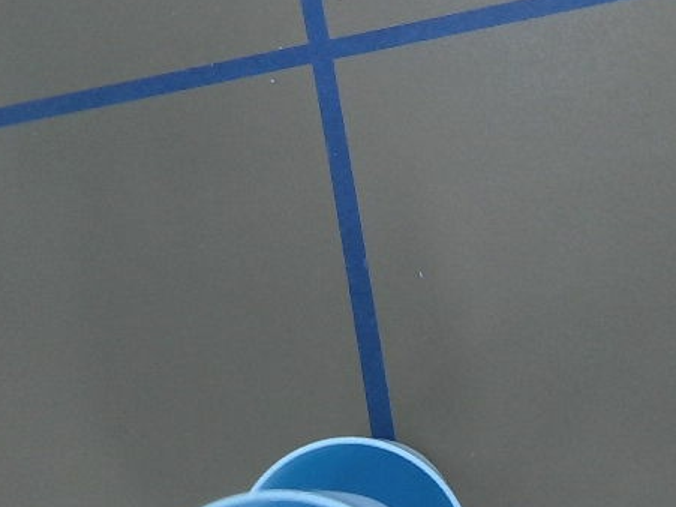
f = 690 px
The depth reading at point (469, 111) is 31 centimetres.
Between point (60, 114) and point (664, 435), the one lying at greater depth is point (60, 114).
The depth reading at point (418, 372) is 30 centimetres.
